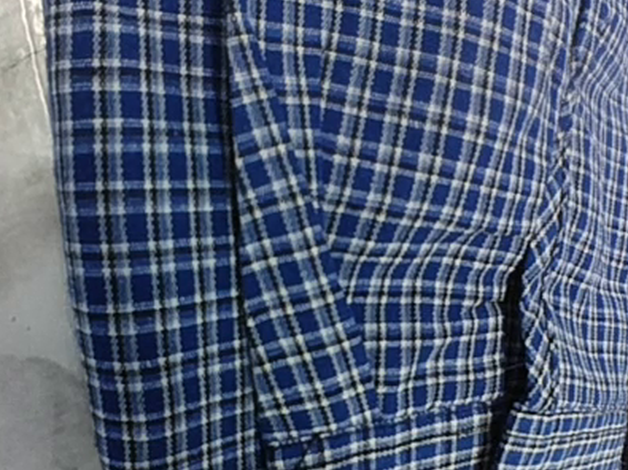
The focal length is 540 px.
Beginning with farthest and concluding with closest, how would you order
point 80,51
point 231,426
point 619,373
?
1. point 619,373
2. point 231,426
3. point 80,51

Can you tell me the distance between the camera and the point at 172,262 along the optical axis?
80 mm

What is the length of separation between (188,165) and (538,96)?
0.221 feet

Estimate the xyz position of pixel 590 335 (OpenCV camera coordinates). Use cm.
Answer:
(7.2, 2.5, 12.5)

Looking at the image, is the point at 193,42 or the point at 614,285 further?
the point at 614,285

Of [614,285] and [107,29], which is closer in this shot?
[107,29]

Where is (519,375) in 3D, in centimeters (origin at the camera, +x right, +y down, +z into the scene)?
(4.5, 3.0, 10.9)

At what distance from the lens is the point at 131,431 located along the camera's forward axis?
78 millimetres

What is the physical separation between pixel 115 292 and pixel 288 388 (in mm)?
35

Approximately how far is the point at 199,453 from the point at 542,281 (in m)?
0.08

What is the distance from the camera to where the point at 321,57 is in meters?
0.09

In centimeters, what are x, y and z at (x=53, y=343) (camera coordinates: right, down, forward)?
(-4.4, 1.8, 8.2)

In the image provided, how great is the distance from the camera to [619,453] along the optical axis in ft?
0.43

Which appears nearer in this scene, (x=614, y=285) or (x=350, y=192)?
(x=350, y=192)

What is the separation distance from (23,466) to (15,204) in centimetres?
4.6

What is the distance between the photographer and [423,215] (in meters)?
0.10

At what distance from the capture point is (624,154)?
0.433ft

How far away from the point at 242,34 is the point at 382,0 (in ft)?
0.09

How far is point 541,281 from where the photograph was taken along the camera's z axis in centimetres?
11.1

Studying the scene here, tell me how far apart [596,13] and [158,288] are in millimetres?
111

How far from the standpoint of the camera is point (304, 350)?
0.299 feet

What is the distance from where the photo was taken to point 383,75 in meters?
0.09

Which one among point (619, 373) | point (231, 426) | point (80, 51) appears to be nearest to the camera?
point (80, 51)
